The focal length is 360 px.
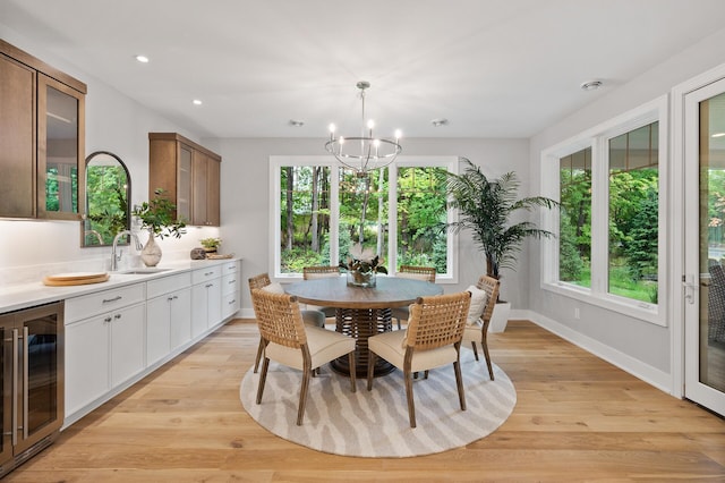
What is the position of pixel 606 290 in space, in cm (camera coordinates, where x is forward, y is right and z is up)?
(376, 258, -52)

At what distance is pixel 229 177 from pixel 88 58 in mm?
2427

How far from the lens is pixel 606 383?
9.88 feet

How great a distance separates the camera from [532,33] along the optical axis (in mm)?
2484

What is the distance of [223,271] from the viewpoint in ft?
15.1

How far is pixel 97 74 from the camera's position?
315cm

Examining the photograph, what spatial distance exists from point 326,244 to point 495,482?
3.88m

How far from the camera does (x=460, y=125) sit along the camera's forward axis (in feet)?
14.9

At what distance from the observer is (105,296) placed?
8.29 feet

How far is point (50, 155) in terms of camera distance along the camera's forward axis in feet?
7.78

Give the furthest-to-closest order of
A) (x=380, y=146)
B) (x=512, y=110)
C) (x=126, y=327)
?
(x=380, y=146), (x=512, y=110), (x=126, y=327)

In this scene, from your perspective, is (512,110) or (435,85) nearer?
(435,85)

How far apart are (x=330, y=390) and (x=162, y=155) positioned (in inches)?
125

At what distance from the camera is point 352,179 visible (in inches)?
210

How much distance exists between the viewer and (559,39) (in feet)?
8.37

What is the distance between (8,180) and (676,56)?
4727 mm

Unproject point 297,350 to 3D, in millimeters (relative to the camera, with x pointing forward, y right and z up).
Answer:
(2408, -441, -740)

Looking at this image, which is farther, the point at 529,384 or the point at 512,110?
the point at 512,110

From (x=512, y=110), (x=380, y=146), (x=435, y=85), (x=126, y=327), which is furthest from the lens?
(x=380, y=146)

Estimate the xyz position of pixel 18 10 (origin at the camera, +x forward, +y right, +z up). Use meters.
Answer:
(2.27, -2.19, 1.47)

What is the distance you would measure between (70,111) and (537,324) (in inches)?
214

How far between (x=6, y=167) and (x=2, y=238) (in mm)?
679

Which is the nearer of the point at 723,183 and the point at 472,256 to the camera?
the point at 723,183
